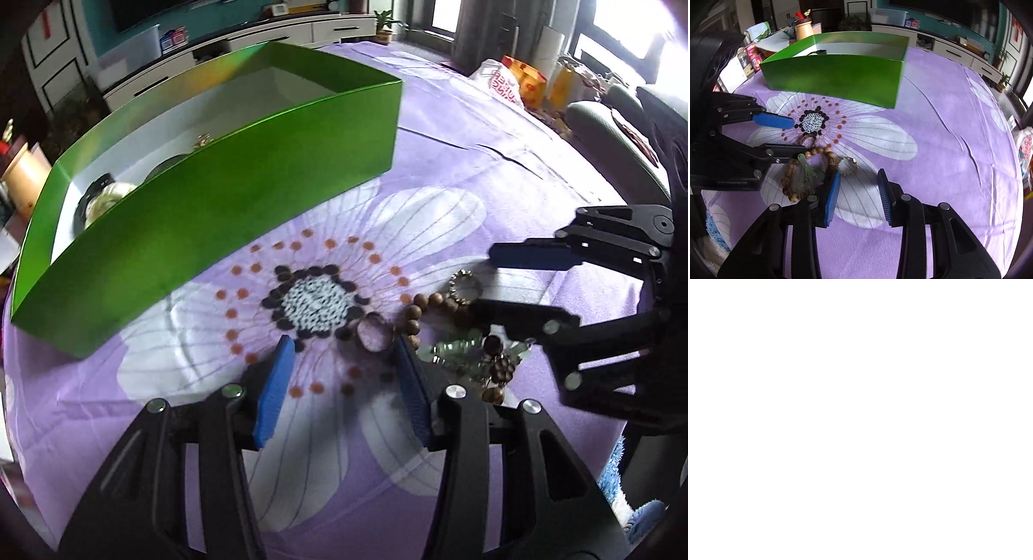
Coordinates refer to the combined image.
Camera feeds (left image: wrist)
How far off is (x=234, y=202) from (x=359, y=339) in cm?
9.4

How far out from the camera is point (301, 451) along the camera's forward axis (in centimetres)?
10.5

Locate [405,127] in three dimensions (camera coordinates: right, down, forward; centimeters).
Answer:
(6.0, -14.6, 21.9)

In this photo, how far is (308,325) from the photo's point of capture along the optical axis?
0.133 metres

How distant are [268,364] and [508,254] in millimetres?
141

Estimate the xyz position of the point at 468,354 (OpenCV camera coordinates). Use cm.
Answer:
(6.3, 3.8, 12.1)

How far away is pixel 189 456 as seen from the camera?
98mm

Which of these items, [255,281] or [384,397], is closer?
[384,397]

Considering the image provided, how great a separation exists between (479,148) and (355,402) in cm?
24.0

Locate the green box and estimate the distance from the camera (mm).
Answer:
(224,206), 122 mm

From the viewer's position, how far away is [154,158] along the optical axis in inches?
8.21

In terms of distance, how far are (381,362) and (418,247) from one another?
7.2 cm

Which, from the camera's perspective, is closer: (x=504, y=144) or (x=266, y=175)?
(x=266, y=175)

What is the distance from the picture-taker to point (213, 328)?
13.1 cm

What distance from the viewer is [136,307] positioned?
12.7 cm

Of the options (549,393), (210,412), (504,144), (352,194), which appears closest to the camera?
(210,412)

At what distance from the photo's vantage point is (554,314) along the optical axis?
9.0cm

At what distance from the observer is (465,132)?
0.221 m

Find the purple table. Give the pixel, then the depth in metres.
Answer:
(495, 181), 0.186 metres
